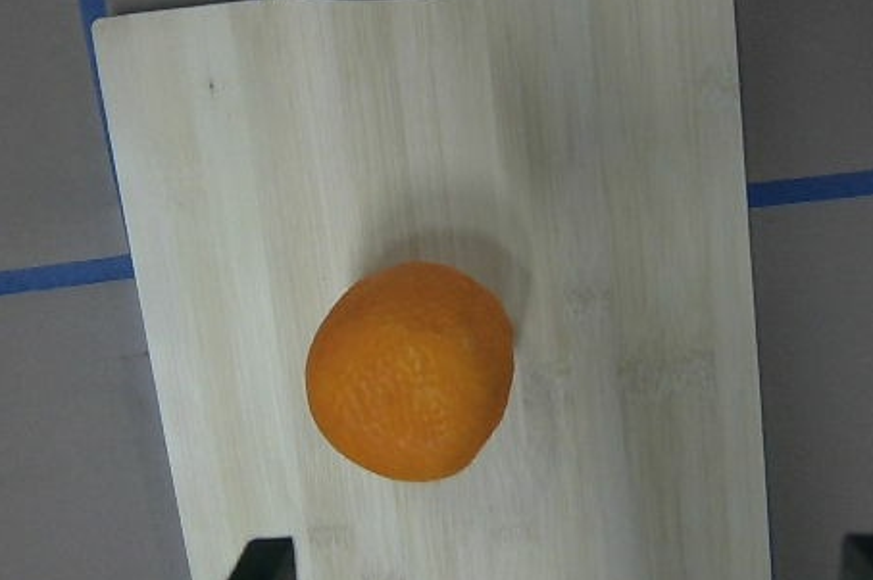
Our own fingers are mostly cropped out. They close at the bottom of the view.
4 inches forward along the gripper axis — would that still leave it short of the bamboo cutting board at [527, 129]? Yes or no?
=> Yes
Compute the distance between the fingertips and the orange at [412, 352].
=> 5 inches
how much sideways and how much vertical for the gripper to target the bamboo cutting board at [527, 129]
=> Left by 0 inches, then up by 3 inches
